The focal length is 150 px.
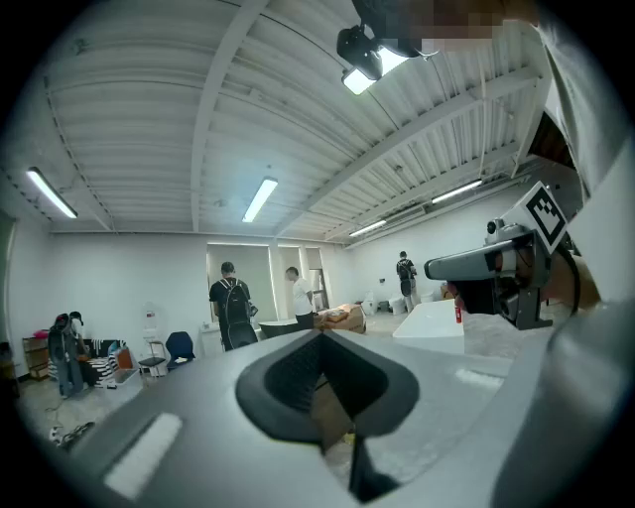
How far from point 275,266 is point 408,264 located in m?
3.485

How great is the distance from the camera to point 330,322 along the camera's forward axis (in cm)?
288.3

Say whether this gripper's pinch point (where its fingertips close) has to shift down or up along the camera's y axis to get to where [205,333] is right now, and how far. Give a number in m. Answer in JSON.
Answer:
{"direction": "down", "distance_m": 1.274}

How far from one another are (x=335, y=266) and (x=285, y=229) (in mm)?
2439

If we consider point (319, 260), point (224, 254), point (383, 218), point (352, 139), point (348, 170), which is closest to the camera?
point (352, 139)

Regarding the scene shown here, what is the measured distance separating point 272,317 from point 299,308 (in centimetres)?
117.6

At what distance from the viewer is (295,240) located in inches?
173.46

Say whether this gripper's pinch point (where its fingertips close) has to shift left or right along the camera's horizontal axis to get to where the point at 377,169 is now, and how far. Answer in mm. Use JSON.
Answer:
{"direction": "right", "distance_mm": 909}

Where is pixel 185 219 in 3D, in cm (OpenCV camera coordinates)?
(-262.0, -69.5, 229.7)

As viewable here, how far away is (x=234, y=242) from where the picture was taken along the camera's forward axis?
3.261 m

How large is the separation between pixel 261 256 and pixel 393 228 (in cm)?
383.7

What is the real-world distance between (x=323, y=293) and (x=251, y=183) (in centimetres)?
376.2

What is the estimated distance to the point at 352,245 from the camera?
201.40 inches

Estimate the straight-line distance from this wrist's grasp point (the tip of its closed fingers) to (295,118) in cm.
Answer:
175.5

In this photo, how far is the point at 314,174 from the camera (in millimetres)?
2037

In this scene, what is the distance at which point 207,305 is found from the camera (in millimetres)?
2504

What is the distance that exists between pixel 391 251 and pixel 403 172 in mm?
2839

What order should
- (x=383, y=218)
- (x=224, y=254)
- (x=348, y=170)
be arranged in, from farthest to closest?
(x=383, y=218), (x=224, y=254), (x=348, y=170)

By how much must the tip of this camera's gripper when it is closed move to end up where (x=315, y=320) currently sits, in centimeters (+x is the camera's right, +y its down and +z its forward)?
(-10.5, 139.4, 301.7)

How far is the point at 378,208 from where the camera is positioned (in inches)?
132.20

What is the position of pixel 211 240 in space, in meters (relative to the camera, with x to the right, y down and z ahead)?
(-2.390, -0.328, 2.899)

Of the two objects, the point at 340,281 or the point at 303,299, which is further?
the point at 340,281

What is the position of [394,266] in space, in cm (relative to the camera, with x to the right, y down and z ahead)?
(238.9, 35.5, 446.8)

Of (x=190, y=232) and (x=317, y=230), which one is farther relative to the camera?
(x=317, y=230)

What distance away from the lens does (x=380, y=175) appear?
2.241m

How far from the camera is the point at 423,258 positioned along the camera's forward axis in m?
3.834

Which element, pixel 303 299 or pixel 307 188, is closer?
pixel 307 188
